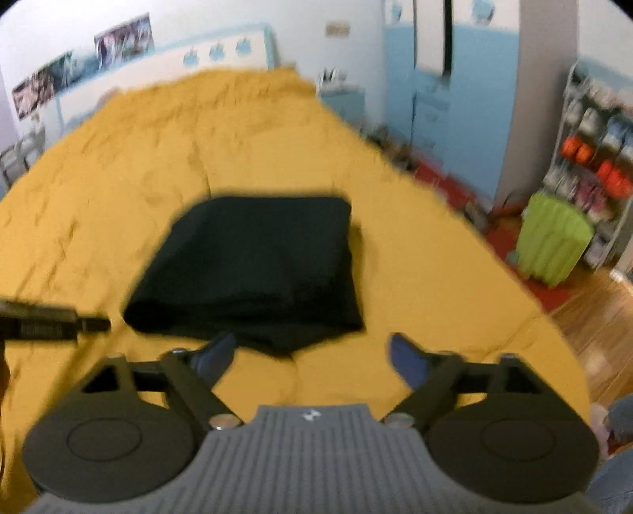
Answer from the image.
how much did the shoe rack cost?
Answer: I can't tell its price from the photo.
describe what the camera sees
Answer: A gripper is held over a bed with a yellow cover and a folded black cloth on it, in a bedroom with blue and white furniture and a rack of shoes.
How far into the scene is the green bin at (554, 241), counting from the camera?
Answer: 87.4 cm.
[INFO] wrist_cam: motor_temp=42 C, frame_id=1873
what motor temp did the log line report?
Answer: The log line reports a motor temp of 42 C.
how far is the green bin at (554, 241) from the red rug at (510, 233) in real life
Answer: 35.5 cm.
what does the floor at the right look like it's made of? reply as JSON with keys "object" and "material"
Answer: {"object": "floor", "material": "wood or wood-look laminate"}
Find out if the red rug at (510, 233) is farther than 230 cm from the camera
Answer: No.
